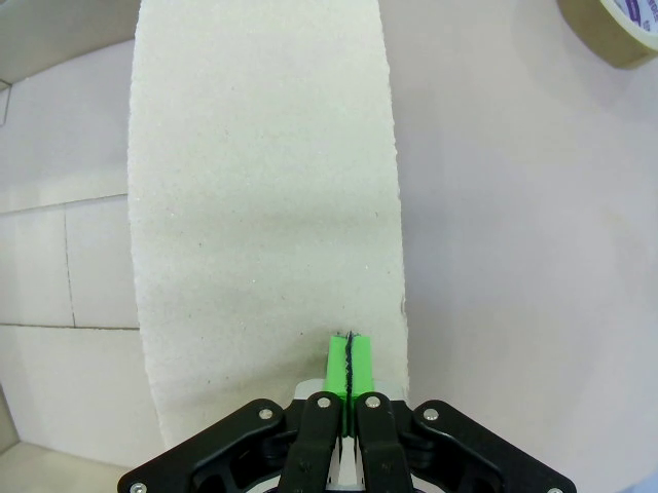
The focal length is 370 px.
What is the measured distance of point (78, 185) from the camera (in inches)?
9.06

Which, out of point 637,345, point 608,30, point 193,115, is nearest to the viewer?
point 193,115

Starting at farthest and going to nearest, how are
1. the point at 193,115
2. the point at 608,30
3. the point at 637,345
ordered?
the point at 637,345 → the point at 608,30 → the point at 193,115

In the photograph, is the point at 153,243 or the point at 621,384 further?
the point at 621,384

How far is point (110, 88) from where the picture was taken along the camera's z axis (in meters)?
0.226

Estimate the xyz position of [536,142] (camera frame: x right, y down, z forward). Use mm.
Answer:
(145, -81, 226)

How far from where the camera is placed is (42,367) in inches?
9.39

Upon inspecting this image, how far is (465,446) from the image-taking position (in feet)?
0.265

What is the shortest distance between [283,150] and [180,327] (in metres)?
0.075

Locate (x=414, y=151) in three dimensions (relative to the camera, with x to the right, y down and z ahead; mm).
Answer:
(54, -67, 228)

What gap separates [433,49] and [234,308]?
214mm

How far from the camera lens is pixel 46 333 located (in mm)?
237

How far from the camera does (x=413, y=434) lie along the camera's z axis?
91 millimetres

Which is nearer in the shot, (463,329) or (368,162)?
(368,162)

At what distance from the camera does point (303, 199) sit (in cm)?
13.0

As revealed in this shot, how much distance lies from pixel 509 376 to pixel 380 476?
20.8cm

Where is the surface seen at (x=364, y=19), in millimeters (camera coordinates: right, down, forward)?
(13, -94, 125)

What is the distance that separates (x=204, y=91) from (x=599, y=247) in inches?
10.93

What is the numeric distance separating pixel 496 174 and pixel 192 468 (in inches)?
9.27

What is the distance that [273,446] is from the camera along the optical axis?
0.297 ft

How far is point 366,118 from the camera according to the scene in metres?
0.129

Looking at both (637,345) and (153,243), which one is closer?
(153,243)

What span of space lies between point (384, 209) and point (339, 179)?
19 mm
